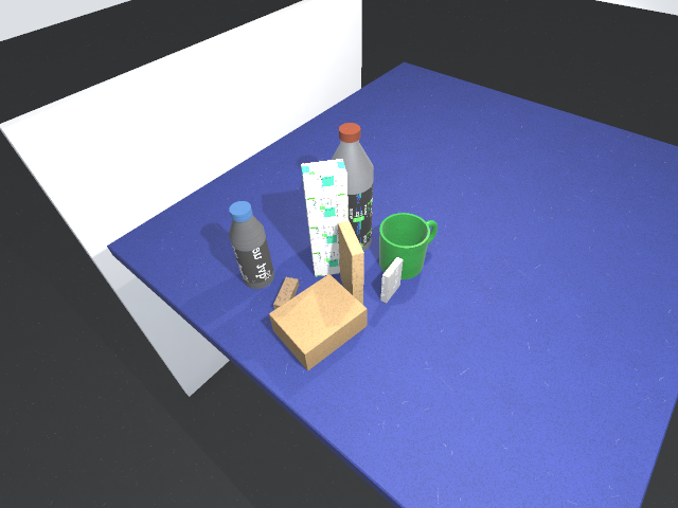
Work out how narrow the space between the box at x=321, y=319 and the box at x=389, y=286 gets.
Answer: 4.8cm
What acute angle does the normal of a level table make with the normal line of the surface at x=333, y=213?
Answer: 90 degrees
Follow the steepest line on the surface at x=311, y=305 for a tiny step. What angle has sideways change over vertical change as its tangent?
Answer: 90 degrees
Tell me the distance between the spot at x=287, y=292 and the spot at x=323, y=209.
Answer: 15.0cm
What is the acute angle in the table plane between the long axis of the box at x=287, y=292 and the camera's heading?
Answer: 18 degrees
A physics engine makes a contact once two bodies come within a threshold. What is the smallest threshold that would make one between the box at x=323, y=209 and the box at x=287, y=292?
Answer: 3.0cm
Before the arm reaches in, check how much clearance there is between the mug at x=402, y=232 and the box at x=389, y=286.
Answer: 0.7cm
